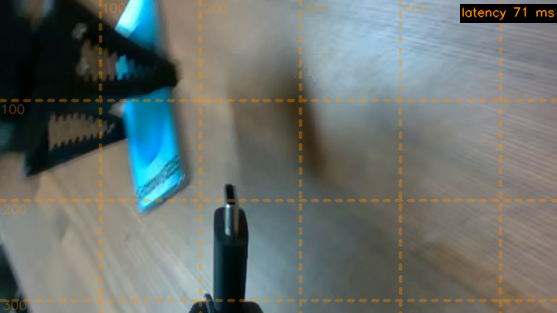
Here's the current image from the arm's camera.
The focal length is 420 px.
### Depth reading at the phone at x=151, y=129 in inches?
~9.9 inches

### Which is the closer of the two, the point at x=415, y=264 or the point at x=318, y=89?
The point at x=415, y=264

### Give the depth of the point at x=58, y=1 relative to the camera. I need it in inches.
~7.5 inches

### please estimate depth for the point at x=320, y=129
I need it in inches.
~11.6 inches

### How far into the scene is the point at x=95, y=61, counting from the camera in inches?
~8.9 inches

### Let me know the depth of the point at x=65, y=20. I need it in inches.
~7.5 inches

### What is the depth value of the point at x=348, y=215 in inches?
~10.8 inches

